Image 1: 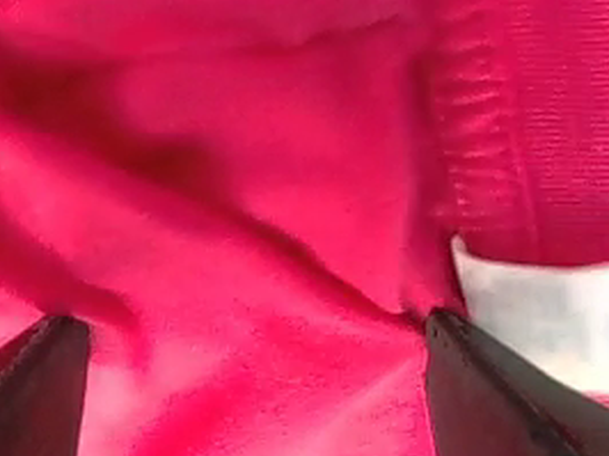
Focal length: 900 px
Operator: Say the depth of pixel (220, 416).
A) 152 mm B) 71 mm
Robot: A) 152 mm
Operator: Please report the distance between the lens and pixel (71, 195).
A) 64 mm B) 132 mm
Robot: B) 132 mm
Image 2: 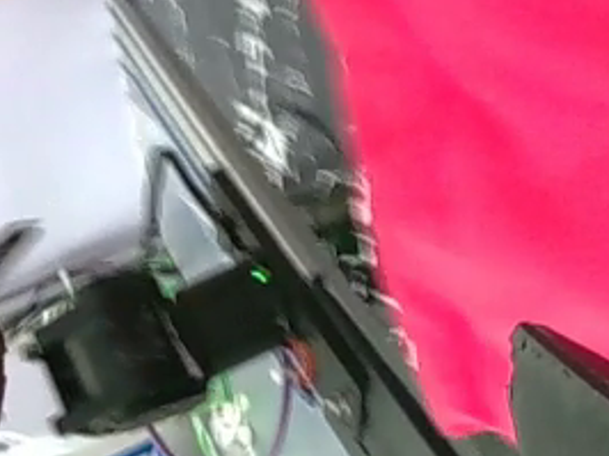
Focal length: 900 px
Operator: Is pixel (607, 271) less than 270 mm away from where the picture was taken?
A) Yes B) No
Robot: A) Yes
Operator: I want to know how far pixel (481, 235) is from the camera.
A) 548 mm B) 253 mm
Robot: B) 253 mm
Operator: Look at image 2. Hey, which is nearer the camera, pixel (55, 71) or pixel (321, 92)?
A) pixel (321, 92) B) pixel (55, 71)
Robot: A) pixel (321, 92)
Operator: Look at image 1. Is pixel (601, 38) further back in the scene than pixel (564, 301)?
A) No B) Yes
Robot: A) No
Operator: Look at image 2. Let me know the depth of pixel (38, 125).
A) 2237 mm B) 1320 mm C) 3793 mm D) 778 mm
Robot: D) 778 mm
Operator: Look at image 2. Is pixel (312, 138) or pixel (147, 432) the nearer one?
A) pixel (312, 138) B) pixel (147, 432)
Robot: A) pixel (312, 138)
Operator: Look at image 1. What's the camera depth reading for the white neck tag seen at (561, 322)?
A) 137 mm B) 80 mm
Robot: A) 137 mm
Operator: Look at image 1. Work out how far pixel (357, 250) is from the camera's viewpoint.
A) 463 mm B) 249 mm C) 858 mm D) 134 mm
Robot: D) 134 mm
